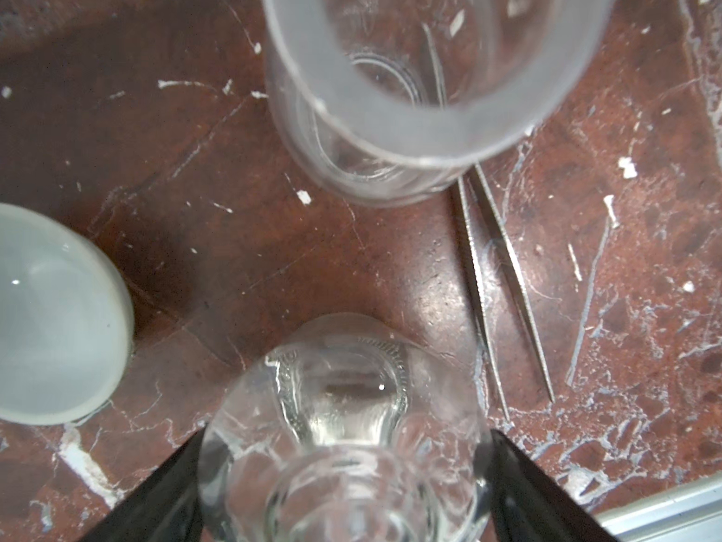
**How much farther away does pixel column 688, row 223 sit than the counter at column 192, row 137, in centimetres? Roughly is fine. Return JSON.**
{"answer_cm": 2}

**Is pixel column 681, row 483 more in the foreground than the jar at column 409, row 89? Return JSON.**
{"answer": false}

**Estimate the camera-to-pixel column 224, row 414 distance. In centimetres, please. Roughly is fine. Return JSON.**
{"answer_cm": 7}

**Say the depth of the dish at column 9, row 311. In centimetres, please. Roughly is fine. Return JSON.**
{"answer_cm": 10}

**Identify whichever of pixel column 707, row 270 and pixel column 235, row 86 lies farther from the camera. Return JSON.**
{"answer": "pixel column 707, row 270"}

